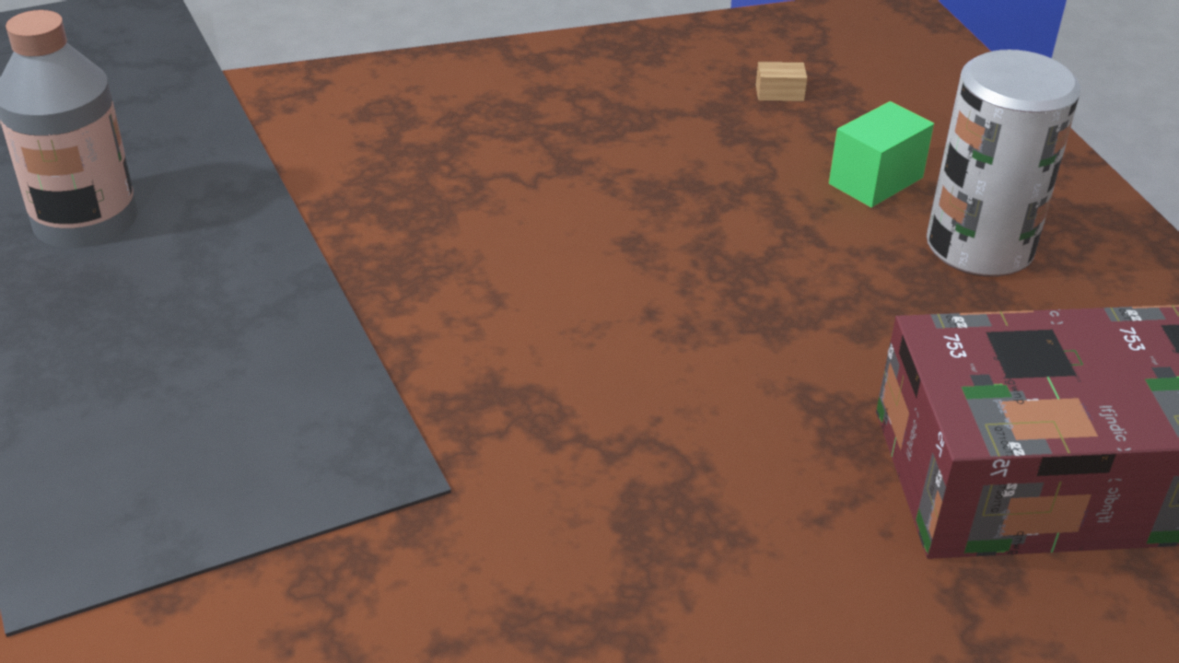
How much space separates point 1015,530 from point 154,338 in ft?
1.547

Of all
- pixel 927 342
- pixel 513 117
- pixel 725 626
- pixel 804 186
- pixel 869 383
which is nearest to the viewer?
pixel 725 626

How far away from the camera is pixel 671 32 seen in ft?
3.523

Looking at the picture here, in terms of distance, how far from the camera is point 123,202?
2.785 ft

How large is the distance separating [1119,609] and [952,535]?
83 millimetres

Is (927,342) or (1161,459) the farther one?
(927,342)

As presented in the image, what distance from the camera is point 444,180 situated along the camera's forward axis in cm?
91.2

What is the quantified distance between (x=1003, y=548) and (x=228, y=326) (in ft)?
1.428

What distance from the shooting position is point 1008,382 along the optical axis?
66.6 cm

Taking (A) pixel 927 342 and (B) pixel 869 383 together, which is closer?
(A) pixel 927 342

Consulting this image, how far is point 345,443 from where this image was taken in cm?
72.0

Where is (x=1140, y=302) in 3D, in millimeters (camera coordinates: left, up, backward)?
(-328, 17, -826)

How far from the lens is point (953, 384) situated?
665 millimetres

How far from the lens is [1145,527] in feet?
2.189

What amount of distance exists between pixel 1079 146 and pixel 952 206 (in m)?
0.189

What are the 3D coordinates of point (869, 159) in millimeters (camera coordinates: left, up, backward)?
(-178, 109, -880)

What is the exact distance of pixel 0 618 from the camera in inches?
24.93
